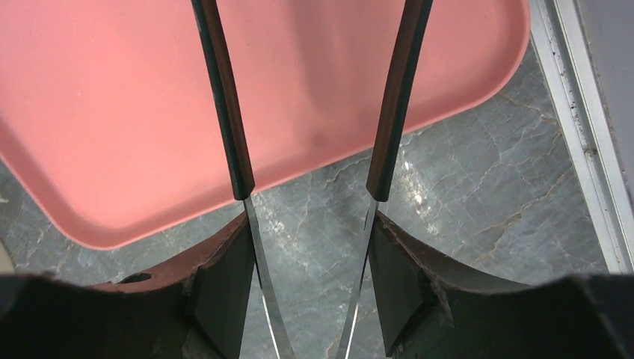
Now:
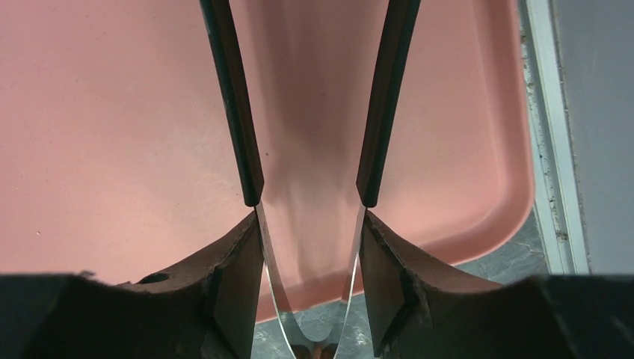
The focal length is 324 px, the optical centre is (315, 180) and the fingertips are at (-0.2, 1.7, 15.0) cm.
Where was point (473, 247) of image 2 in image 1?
[473, 97]
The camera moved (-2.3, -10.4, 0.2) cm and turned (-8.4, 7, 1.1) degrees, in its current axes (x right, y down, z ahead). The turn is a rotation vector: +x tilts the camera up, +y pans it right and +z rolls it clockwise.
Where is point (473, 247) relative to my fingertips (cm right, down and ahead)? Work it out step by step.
In image 1: (473, 97)
Lens distortion: small
Corrected for the turn = (473, 97) rotated by (8.4, -7, -1.1) degrees = (431, 47)
Parallax in y = 47 - 247 = -200 px
Pixels from centre = 47 - 180 = -133 px
Depth = (focal length · move down - pixels from centre · move ahead) / parallax = (324 · (-10.4) - (-133) · 0.2) / (-200) = (-3369.6 - (-26.6)) / (-200) = -3343 / (-200) = 16.7 cm
Right of the camera = (x - centre x) · depth / focal length = (473 - 315) · 16.7 / 324 = 8.1 cm
Down from the camera = (y - centre y) · depth / focal length = (247 - 180) · 16.7 / 324 = 3.5 cm
From the fingertips = (right, down, depth) - fingertips = (8.1, 3.5, 16.7) - (-0.2, 1.7, 15.0) = (8.3, 1.8, 1.7) cm
Between the fingers? no
